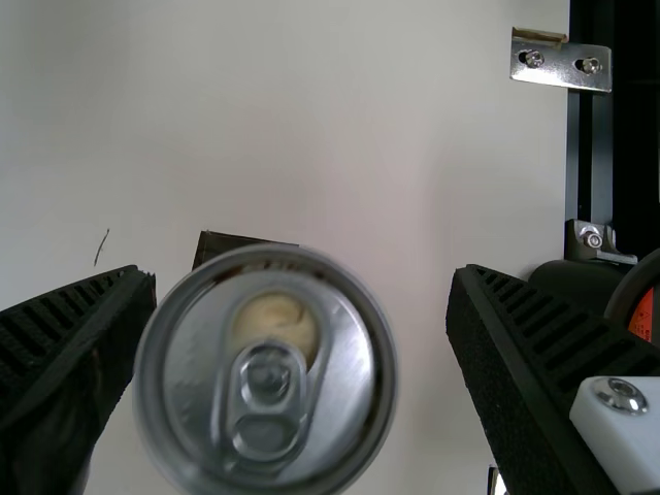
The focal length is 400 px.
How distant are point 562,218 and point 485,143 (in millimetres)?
67

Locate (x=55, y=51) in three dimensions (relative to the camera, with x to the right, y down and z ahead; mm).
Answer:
(-173, -120, 250)

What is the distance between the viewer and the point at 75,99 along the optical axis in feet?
0.807

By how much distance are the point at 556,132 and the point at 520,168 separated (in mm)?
37

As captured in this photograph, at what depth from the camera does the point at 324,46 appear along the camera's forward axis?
260 mm

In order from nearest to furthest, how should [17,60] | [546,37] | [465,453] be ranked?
[465,453] < [17,60] < [546,37]

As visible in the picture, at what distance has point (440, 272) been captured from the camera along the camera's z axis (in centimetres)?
24.1

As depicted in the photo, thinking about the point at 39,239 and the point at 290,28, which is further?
the point at 290,28

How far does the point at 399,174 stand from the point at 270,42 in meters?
0.120

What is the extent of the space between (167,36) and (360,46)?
124mm

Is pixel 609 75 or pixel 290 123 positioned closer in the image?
pixel 290 123

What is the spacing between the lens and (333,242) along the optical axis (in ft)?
0.788

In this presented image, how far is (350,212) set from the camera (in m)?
0.244

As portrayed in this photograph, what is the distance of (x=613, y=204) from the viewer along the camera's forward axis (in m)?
0.259

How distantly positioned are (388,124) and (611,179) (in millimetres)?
152

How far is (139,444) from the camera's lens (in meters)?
0.217

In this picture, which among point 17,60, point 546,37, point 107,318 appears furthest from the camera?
point 546,37

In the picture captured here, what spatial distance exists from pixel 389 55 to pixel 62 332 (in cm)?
24.6

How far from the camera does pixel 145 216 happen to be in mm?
237

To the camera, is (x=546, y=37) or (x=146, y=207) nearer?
(x=146, y=207)

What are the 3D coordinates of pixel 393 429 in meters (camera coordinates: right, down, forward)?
(0.036, 0.106, 0.225)

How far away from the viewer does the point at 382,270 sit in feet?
0.785

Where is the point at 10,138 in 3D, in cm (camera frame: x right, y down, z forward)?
(-19.3, -6.2, 24.0)
